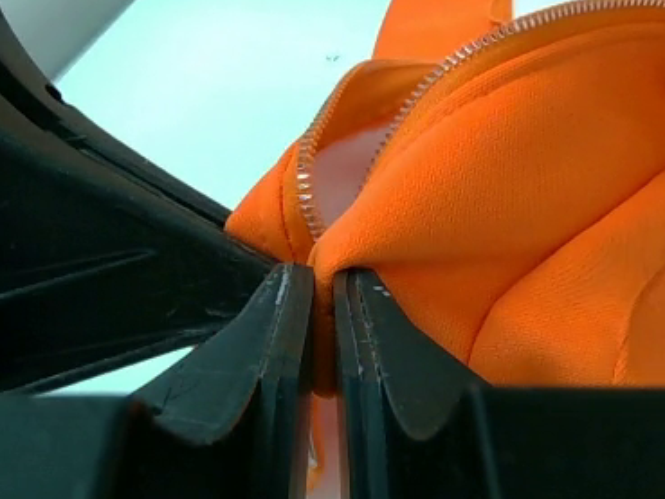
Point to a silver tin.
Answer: I can't see the silver tin here.
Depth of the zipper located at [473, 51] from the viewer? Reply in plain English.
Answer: The zipper located at [473, 51] sits about 169 mm away.
